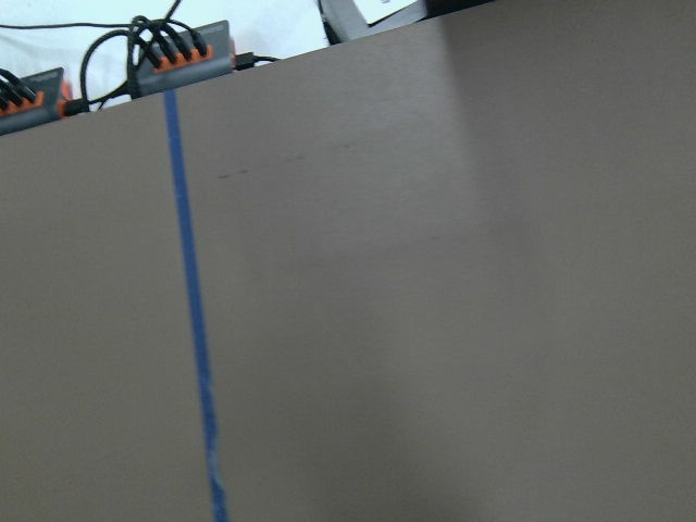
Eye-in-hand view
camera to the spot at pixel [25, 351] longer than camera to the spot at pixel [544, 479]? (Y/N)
Y
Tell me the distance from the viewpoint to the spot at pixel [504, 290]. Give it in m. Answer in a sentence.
The camera is separated from the spot at pixel [504, 290] by 0.340 m.
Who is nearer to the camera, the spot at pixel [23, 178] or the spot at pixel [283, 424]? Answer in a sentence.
In this photo, of the spot at pixel [23, 178] and the spot at pixel [283, 424], the one closer to the camera is the spot at pixel [283, 424].
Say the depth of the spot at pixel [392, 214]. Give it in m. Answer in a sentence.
The z-distance from the camera to the spot at pixel [392, 214] is 0.357 m.
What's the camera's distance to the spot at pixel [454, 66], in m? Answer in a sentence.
Relative to the camera, the spot at pixel [454, 66] sits at a depth of 0.367 m.
